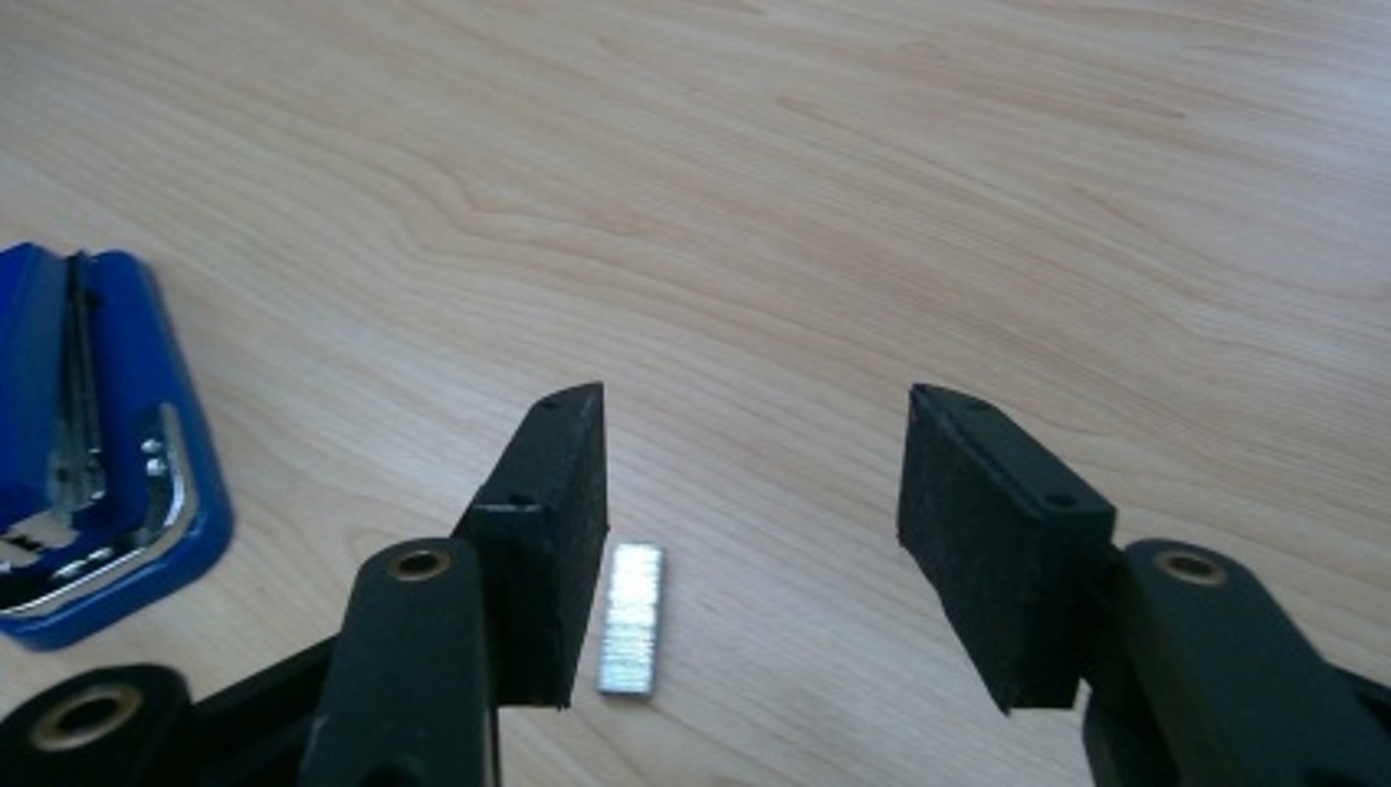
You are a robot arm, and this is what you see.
Taking its longest dimension, the strip measures about 1.4 in.
Measured across, the strip comes to 0.5 in.
From where the picture was taken, the stapler is about 7.2 in away.
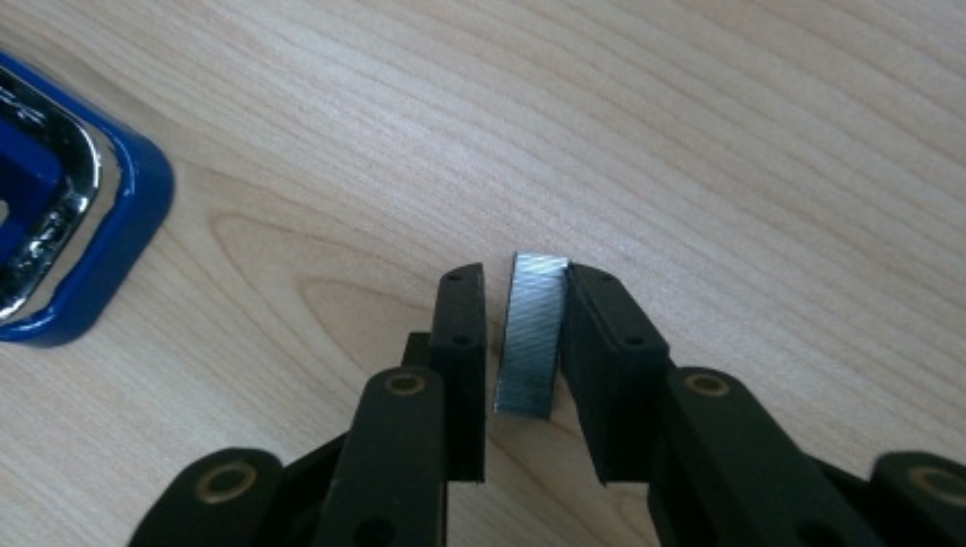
Taking its longest dimension, the ridged silver metal strip measures about 1.4 in.
Measured across, the ridged silver metal strip comes to 0.4 in.
From where the picture was taken, the ridged silver metal strip is about 3.7 in away.
